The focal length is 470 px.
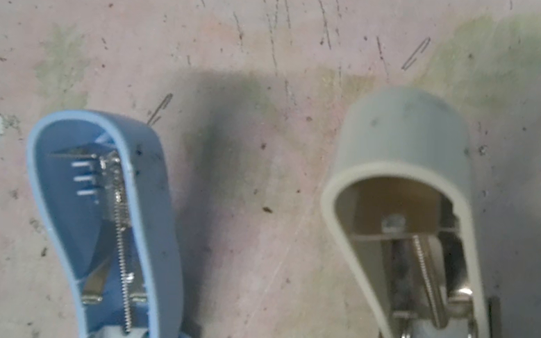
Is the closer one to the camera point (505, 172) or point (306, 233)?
point (505, 172)

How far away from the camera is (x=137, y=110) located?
0.178 m

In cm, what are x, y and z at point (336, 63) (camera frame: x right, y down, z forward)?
(2.1, -3.1, 15.0)

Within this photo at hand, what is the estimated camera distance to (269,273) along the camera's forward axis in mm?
144

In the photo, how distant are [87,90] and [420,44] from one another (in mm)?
114

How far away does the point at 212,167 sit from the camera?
0.161 metres

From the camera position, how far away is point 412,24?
5.56 inches

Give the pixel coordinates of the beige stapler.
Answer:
[408,172]

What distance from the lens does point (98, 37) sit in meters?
0.193

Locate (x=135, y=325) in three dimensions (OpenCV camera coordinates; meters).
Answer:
(-0.032, 0.039, 0.142)

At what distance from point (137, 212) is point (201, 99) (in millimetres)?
52

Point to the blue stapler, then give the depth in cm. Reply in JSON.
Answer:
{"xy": [104, 245], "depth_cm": 14.5}

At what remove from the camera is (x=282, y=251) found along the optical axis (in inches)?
5.64

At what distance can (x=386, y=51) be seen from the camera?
5.63 inches

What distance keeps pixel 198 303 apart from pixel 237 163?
40 millimetres

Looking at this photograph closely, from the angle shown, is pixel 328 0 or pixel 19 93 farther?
pixel 19 93

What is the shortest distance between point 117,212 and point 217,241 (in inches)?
1.07

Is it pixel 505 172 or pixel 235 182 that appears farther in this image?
pixel 235 182

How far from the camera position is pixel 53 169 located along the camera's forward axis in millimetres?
139
